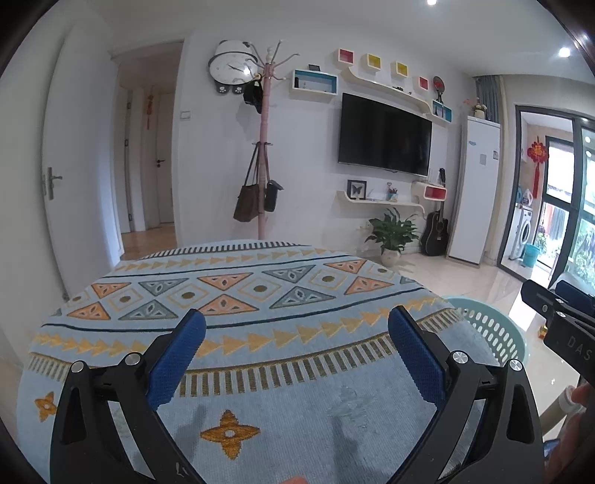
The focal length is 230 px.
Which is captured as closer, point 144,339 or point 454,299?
point 144,339

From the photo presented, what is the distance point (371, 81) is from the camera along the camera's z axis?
1.528 metres

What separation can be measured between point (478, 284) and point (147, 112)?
14.997 feet

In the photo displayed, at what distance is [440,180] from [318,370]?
2.726 meters

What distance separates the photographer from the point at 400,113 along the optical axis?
174.7cm

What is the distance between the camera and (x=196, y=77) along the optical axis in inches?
51.00

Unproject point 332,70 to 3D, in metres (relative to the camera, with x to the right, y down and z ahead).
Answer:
(0.297, -1.512, 1.517)

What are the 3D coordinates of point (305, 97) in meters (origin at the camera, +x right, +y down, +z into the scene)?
(0.064, -1.204, 1.569)

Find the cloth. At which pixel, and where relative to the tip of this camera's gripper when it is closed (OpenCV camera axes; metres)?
[238,293], offset (-0.079, 0.028, 0.165)

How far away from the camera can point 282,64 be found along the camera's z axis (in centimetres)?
141.6

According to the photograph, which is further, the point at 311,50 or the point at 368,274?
the point at 311,50

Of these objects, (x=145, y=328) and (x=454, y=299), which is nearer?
(x=145, y=328)

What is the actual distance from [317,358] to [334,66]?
2.138 m

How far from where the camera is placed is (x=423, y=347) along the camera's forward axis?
0.068 metres

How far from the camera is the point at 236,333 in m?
0.228

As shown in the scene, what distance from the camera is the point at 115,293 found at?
0.257 metres

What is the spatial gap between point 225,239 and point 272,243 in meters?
1.494

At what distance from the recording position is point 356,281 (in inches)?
13.15
